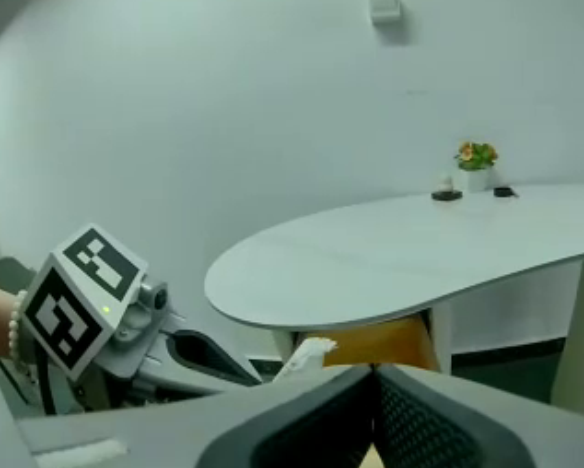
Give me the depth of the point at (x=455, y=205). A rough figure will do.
60 cm from the camera.
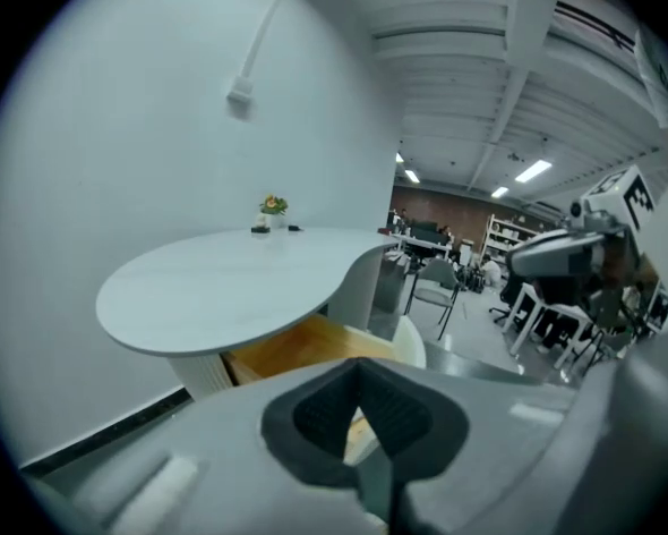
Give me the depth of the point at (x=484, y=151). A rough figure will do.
204 cm from the camera.
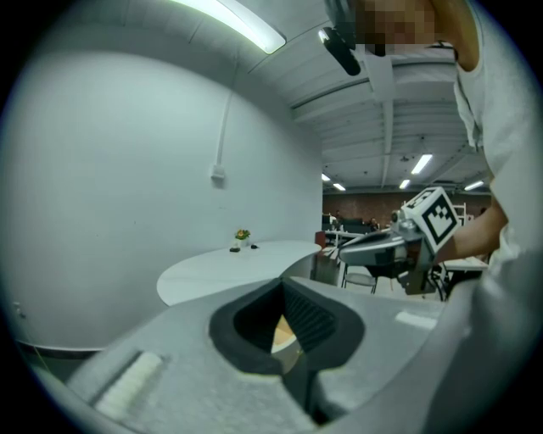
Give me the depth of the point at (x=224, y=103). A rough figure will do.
84 cm from the camera.
